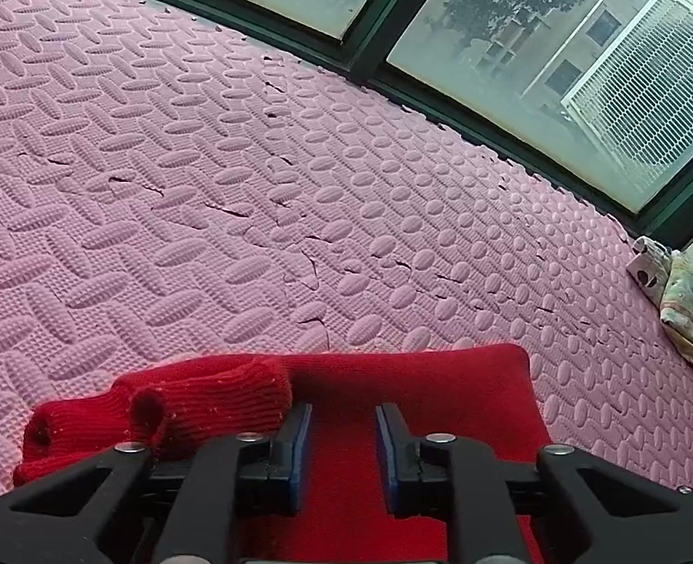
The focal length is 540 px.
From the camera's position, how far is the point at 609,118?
2.380 feet

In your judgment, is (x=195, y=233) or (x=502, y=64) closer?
(x=195, y=233)

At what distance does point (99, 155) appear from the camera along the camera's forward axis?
0.943 feet

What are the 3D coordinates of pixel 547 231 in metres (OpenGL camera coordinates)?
(0.229, 0.058, -0.586)

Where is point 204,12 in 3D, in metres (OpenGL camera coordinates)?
(-0.148, 0.282, -0.504)

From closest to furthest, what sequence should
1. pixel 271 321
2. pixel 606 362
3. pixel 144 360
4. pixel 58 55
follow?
pixel 144 360 < pixel 271 321 < pixel 58 55 < pixel 606 362

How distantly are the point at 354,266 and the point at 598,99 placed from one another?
56.7cm

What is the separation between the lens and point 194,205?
0.304m

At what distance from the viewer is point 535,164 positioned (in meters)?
0.731

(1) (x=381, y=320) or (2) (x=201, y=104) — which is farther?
(2) (x=201, y=104)

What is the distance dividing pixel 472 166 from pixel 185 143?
0.347m

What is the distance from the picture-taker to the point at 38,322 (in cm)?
20.3

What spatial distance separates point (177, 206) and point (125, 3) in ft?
0.903

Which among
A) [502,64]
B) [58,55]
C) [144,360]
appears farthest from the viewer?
[502,64]

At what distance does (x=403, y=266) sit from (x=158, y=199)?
0.569 feet

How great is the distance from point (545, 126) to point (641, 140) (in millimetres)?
187

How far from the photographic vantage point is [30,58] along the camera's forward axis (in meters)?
0.307

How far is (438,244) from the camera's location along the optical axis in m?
0.423

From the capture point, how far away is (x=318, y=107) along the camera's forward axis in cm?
47.6

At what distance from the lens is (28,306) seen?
20.4 centimetres

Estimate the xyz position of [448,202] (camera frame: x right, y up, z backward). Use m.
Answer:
(0.093, 0.072, -0.486)

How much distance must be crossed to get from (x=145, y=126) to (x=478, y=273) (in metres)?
0.275

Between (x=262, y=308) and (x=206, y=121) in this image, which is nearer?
(x=262, y=308)
